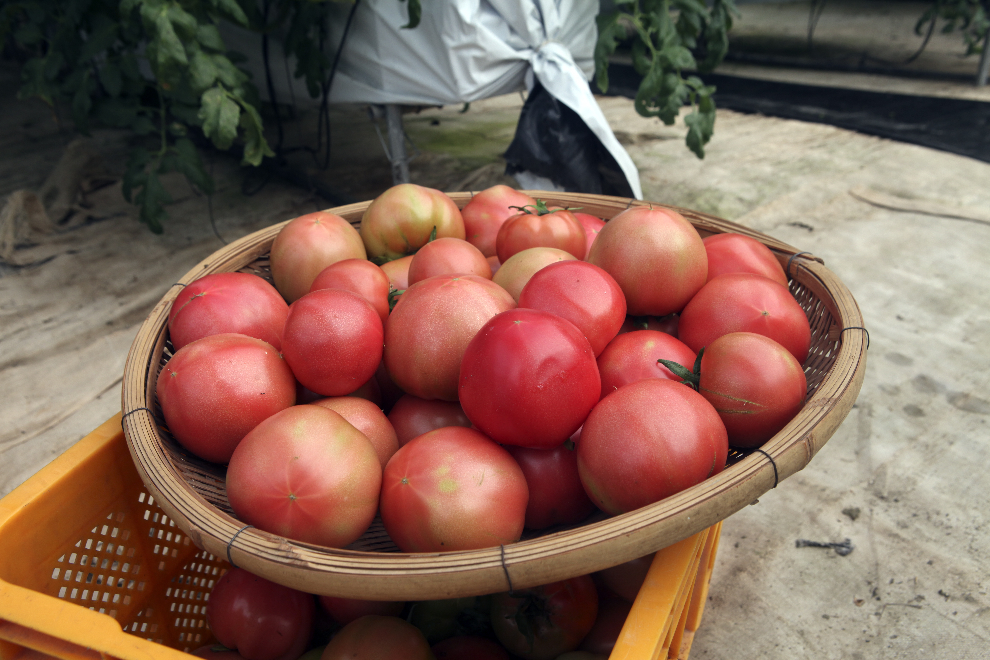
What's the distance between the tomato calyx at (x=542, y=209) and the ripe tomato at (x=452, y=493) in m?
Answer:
0.315
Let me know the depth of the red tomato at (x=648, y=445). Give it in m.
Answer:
0.428
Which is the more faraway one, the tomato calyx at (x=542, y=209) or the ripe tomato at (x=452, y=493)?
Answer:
tomato calyx
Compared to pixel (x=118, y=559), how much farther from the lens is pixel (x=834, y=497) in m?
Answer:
0.242
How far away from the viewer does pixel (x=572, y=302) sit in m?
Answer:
0.505
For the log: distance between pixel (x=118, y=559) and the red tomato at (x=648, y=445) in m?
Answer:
0.368
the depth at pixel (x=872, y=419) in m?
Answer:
0.874
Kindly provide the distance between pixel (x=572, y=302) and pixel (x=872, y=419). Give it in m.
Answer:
0.534
